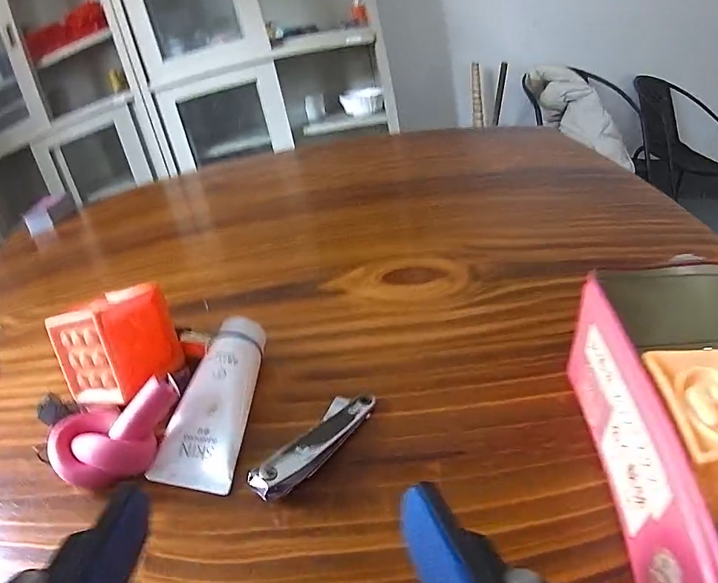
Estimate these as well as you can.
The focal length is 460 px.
Input: In three-dimensional space, how far apart are point (172,129) and point (177,283)?
Output: 51.7 inches.
Input: Estimate, in the real 3D scene, the distance from point (616,357) to point (24,152).
Output: 77.2 inches.
Input: Estimate the real-world distance between point (362,414) and point (350,91).
Output: 70.0 inches.
Input: Distance of point (616,357) from the lens?
Output: 6.5 inches.
Input: Depth check: is point (120,205) in front of point (24,152) from the camera's point of view? Write 1 for yes and 0 for no.
Output: 1
Input: Tell me if point (350,91) is nearer to the camera than 30 inches. Write 1 for yes and 0 for no.
Output: 0
Input: Does the camera see point (172,129) from a shorter distance than point (177,283)? Write 1 for yes and 0 for no.
Output: 0
Input: Camera-to-point (362,414) range?
Output: 8.4 inches.
